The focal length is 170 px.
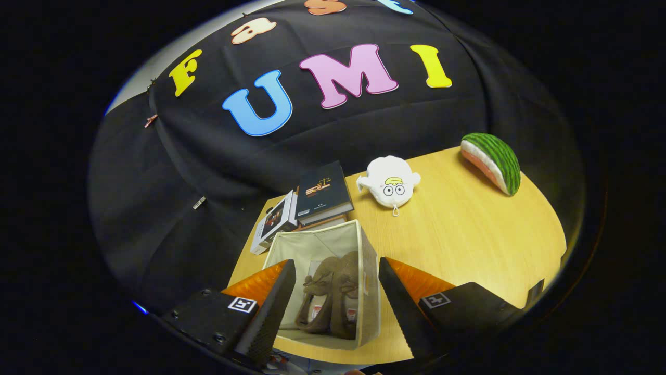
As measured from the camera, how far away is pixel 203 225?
2.546 ft

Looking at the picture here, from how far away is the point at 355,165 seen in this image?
0.835 m

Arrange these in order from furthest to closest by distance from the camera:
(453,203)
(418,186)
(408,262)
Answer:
(418,186), (453,203), (408,262)

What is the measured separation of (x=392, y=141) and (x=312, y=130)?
37.8cm

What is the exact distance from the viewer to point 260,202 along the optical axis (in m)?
0.981

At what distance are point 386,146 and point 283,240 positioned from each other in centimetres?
66.4

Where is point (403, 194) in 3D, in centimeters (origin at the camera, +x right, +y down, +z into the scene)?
(19.0, -0.1, 47.1)

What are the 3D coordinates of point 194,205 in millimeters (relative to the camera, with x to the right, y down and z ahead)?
(-861, 81, 754)

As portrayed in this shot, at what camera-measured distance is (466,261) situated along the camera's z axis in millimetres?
280

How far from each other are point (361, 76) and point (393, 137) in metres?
0.359

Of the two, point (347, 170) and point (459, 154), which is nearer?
point (459, 154)

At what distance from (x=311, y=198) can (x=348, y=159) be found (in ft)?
1.238

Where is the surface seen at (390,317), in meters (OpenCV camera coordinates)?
(0.112, 0.302, 0.258)

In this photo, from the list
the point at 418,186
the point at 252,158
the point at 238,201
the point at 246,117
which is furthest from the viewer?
the point at 238,201

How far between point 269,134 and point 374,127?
488mm

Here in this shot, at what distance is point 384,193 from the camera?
1.589 feet

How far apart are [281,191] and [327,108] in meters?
0.566

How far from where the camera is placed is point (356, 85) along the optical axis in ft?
1.872

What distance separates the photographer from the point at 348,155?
800mm

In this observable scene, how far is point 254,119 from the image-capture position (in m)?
0.650

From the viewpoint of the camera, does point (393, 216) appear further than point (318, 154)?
No

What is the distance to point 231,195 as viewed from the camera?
90.0 centimetres

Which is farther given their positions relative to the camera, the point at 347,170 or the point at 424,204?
the point at 347,170
